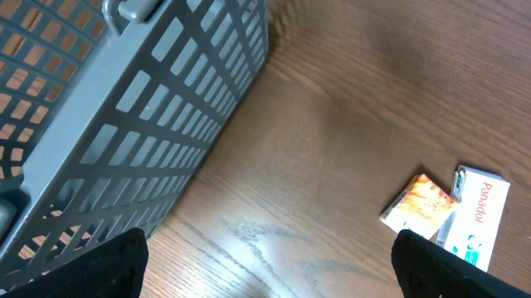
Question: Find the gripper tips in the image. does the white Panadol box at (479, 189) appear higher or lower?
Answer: The white Panadol box at (479, 189) is higher in the image.

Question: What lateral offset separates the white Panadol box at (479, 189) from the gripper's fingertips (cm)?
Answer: 25.4 cm to the right or so.

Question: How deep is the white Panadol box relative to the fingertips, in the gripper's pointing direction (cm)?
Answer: I'd say 19.5 cm.

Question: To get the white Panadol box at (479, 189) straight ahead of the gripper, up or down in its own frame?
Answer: It's down.

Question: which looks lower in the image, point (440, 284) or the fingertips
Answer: Point (440, 284) is lower in the image.

